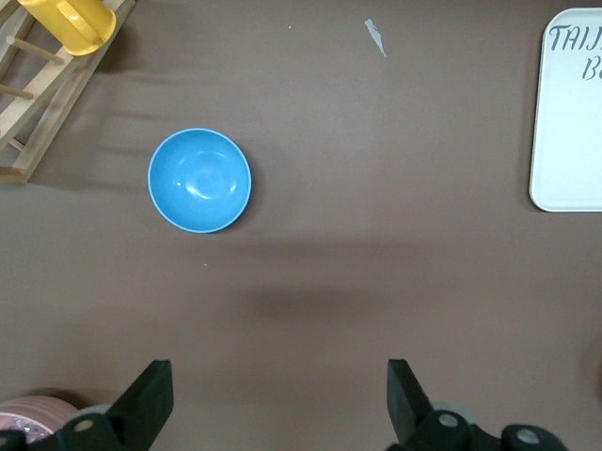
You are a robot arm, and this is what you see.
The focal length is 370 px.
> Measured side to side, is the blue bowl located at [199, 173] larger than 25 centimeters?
No
